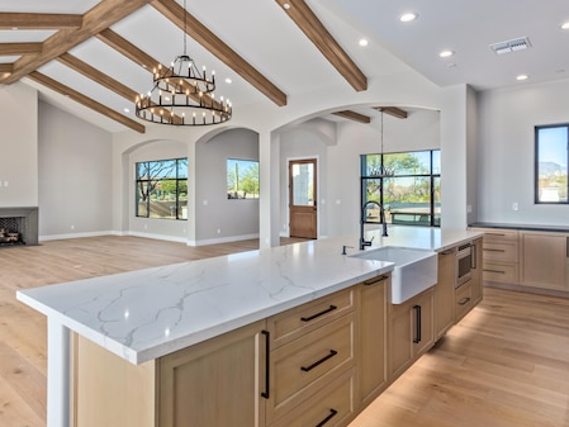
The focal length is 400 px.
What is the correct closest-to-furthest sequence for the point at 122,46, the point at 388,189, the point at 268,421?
the point at 268,421 < the point at 122,46 < the point at 388,189

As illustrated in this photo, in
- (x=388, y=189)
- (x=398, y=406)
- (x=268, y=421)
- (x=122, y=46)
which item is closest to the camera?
(x=268, y=421)

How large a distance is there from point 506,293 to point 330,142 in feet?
18.1

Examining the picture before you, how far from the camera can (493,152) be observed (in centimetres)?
599

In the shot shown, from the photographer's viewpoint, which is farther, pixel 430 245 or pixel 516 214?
pixel 516 214

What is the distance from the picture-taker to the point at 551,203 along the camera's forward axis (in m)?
5.62

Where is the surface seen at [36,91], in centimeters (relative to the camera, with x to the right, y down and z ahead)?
(-604, -296, 938)

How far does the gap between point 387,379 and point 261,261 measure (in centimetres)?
99

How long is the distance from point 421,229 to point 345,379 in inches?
112

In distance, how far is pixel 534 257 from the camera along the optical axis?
206 inches

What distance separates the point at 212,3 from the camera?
5.23 m

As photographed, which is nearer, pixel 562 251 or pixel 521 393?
pixel 521 393

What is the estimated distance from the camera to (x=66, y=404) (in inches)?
59.3

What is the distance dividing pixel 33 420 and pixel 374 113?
812cm

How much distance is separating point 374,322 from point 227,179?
28.3 feet

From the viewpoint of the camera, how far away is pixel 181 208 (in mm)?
10546

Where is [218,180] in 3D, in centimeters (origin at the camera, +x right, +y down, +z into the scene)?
(-170, -86, 1023)

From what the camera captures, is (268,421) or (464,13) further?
(464,13)

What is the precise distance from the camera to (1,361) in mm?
3124

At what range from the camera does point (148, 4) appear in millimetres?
5476

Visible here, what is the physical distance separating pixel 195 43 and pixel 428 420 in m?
5.98

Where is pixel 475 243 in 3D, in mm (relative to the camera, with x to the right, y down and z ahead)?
(1939, 300, 4162)

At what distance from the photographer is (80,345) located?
1445 millimetres
